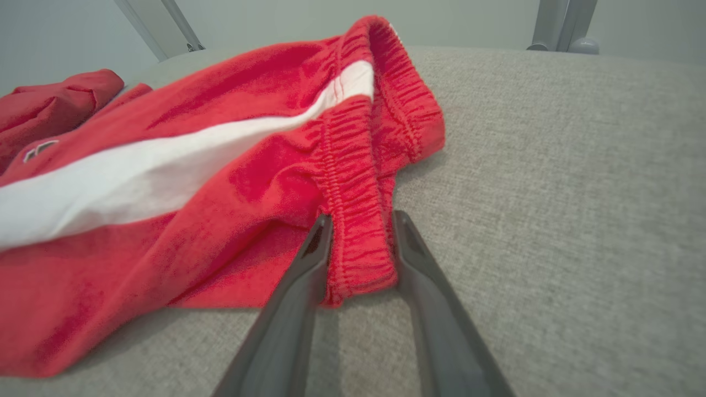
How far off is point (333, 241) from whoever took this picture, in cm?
8.6 cm
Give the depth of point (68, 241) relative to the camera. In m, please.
0.095 m
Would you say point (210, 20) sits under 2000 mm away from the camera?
Yes
